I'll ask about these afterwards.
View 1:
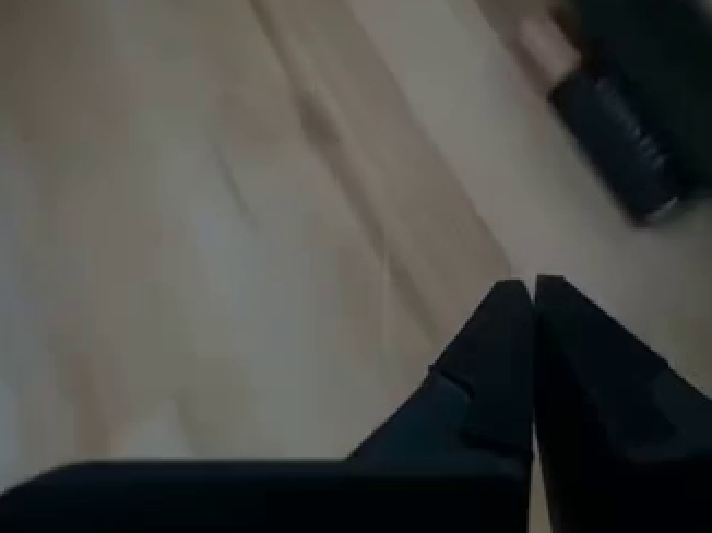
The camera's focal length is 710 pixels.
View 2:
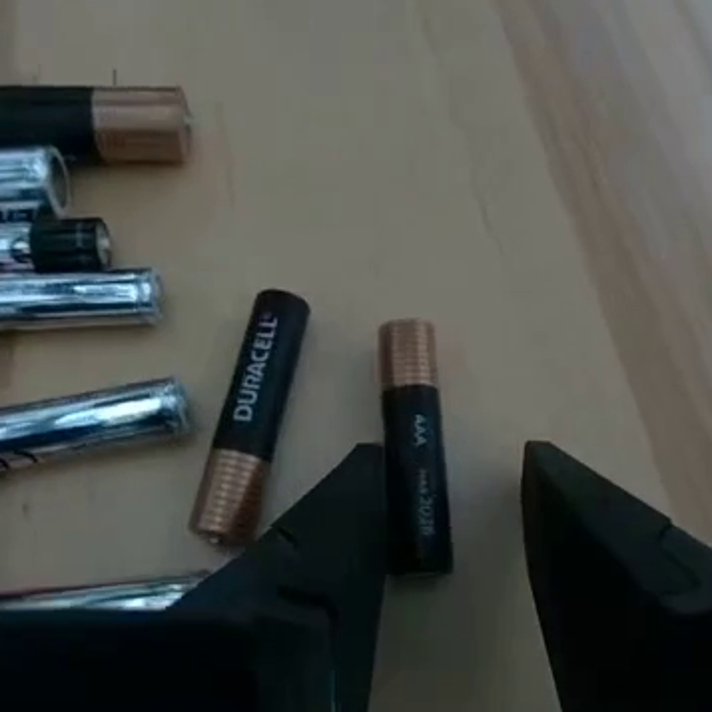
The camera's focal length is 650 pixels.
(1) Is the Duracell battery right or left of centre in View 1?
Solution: right
